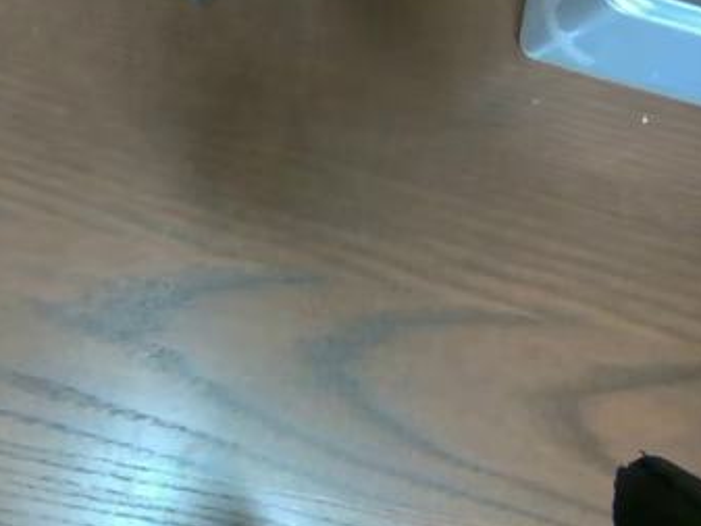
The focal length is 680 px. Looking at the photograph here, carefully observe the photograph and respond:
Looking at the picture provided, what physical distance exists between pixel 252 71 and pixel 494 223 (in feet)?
0.425

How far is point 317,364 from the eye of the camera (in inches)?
12.00

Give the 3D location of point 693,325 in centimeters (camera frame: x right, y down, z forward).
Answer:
(15.9, 2.9, 33.3)

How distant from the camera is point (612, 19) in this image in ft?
0.776

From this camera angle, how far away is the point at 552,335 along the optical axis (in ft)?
1.056

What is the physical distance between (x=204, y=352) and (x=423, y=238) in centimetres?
11.1

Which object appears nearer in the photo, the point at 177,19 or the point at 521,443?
the point at 177,19

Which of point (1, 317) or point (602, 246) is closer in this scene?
point (1, 317)

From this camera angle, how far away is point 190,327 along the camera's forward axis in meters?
0.296

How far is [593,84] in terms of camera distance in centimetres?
32.4

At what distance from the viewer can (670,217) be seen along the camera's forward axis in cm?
33.1

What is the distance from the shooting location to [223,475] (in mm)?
299

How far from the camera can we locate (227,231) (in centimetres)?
29.8

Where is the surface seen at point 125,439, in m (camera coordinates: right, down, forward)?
(-0.100, 0.078, 0.292)

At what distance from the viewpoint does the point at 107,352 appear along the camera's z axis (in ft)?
0.952

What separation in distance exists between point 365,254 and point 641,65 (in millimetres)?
138

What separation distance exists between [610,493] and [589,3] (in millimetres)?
219

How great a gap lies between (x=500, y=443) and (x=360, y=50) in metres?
0.190

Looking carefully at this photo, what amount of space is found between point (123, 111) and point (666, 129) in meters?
0.251

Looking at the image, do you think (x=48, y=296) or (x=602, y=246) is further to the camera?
(x=602, y=246)

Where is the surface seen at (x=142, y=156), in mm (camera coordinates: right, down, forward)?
(-93, -47, 292)
